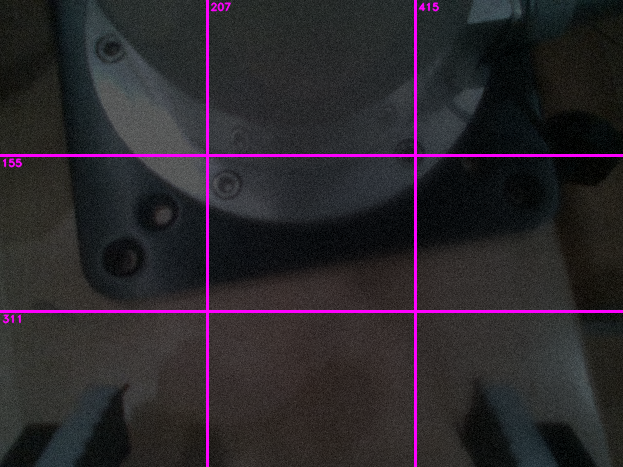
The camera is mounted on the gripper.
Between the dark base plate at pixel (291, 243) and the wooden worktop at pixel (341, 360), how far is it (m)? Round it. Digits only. 0.04
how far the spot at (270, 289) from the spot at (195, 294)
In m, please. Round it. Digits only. 0.02
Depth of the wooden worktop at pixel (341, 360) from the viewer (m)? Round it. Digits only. 0.18
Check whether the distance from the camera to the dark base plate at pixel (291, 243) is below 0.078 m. no
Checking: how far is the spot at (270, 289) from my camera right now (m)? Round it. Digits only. 0.18
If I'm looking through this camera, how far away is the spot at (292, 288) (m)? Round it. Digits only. 0.18
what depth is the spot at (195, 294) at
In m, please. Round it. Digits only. 0.18
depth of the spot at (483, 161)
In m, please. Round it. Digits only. 0.18
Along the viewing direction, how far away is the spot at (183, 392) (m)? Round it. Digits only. 0.17
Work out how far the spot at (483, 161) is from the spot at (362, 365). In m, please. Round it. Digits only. 0.07
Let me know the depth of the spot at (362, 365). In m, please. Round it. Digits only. 0.18
